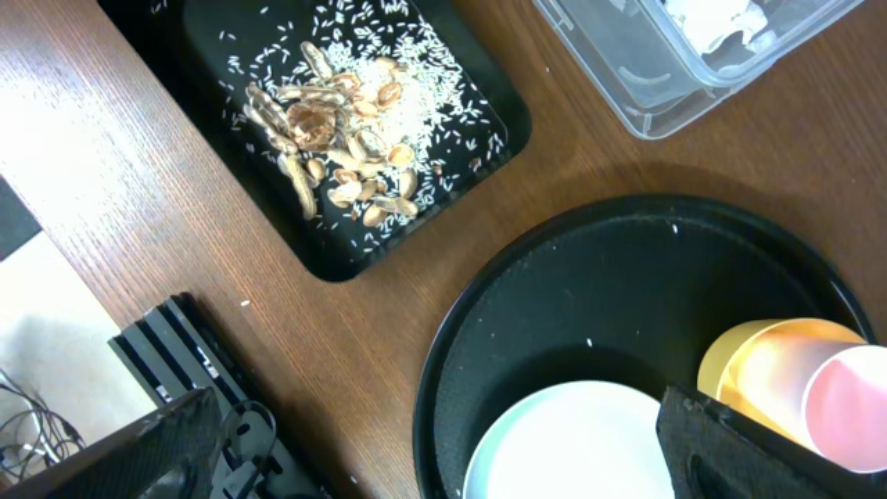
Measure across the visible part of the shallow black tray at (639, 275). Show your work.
Physical size ≈ 31.4 cm
Opposite edges: (418, 389), (804, 246)
Size in pixels = sqrt((804 - 418)^2 + (389 - 246)^2) = 412 px
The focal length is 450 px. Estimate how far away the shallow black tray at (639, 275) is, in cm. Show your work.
Depth = focal length * physical size / size in pixels = 450 * 31.4 / 412 = 34.3 cm
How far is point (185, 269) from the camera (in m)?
0.351
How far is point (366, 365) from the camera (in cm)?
35.7
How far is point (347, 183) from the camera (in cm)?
34.0
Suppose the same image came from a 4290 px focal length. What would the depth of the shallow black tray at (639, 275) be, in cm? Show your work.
Depth = focal length * physical size / size in pixels = 4290 * 31.4 / 412 = 327.0 cm
